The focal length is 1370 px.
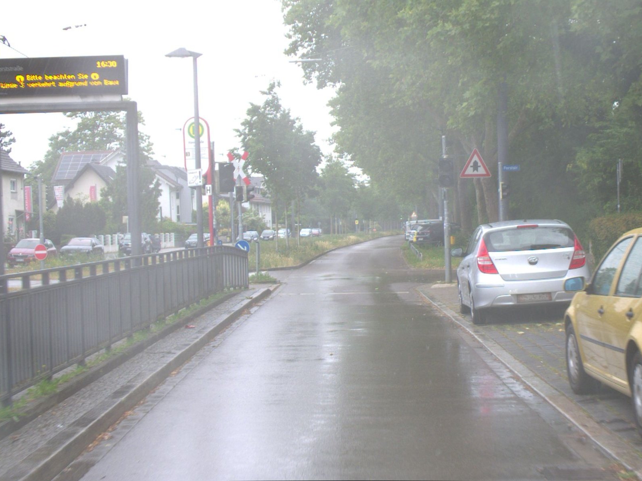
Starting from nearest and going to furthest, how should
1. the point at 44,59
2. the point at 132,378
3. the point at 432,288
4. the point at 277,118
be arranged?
1. the point at 132,378
2. the point at 44,59
3. the point at 432,288
4. the point at 277,118

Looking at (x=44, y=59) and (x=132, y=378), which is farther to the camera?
(x=44, y=59)

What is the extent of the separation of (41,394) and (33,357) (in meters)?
0.57

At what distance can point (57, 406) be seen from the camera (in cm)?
1054

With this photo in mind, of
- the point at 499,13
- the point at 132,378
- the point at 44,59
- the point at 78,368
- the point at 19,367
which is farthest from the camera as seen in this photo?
the point at 499,13

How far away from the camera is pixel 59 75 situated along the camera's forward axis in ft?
54.3

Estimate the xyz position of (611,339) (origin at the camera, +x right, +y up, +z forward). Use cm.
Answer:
(203, -69, 960)

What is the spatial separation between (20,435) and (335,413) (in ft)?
9.00

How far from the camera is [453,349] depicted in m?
34.8

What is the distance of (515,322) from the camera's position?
19512mm

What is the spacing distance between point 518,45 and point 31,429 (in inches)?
676

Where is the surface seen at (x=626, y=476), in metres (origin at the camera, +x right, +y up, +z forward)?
(1.88, -1.44, 8.45)

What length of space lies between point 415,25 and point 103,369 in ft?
57.8

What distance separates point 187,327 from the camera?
1865 centimetres

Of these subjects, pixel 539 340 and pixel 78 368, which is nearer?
pixel 78 368

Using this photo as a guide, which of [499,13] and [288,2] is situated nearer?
[499,13]

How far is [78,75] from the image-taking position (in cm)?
1657

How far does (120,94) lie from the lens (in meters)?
16.8

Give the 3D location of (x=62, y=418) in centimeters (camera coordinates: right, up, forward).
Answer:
(-193, -132, 1032)

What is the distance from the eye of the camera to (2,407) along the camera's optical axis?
30.2ft

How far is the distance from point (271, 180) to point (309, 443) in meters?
40.1

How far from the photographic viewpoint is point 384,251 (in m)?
35.0

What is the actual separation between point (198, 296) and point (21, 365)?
11099 millimetres
